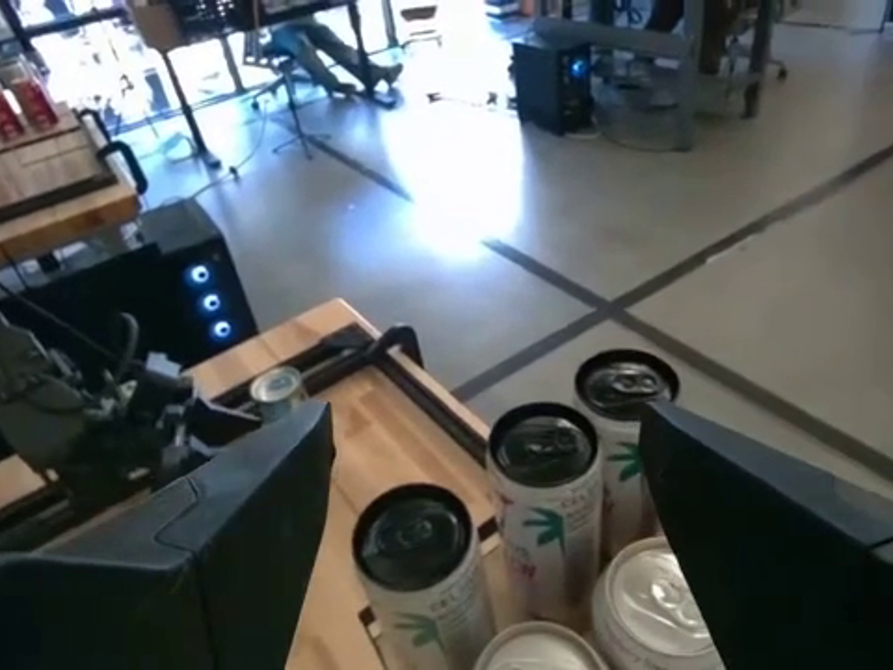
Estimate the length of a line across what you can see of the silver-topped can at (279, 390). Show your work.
Real size ~ 5.2 cm
Endpoints: (256, 403), (302, 379)
Size in the image = sqrt((302 - 256)**2 + (403 - 379)**2) = 52 px
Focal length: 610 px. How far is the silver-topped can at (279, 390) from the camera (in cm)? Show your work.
Depth = focal length * real size / size in the image = 610 * 5.2 / 52 = 61.0 cm
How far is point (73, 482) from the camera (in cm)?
67.8
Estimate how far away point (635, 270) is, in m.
2.462
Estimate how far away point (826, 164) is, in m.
2.885
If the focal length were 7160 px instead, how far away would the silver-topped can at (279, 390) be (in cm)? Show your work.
Depth = focal length * real size / size in the image = 7160 * 5.2 / 52 = 716.0 cm
